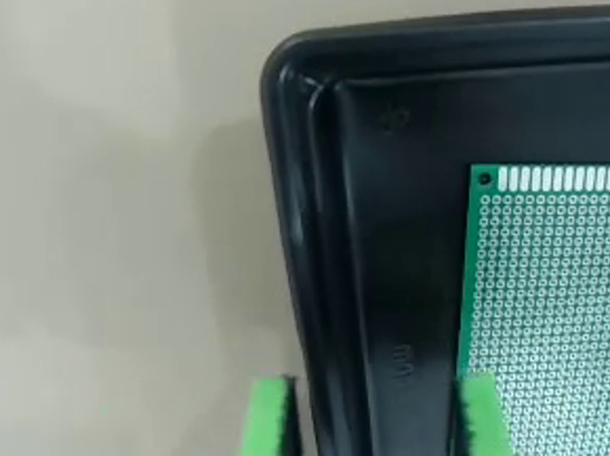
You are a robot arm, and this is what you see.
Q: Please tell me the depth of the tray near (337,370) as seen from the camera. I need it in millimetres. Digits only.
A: 149
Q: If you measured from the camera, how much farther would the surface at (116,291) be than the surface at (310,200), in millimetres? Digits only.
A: 36
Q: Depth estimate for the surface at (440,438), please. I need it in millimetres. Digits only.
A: 184
